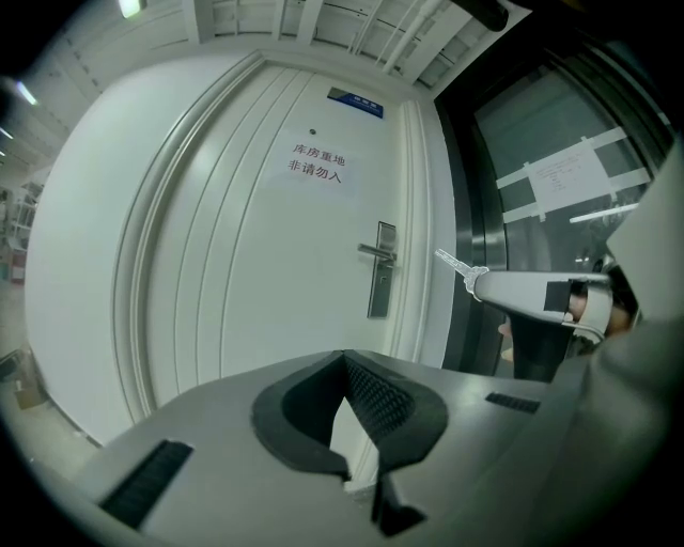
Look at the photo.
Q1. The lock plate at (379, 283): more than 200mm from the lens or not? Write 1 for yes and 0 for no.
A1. 1

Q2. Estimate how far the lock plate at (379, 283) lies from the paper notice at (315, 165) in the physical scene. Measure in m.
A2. 0.465m

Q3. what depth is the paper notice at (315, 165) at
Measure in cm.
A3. 49.5cm

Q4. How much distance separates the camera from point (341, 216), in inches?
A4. 20.2in

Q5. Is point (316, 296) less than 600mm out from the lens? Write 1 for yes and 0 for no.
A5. 1

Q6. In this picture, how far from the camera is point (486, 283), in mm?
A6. 100mm

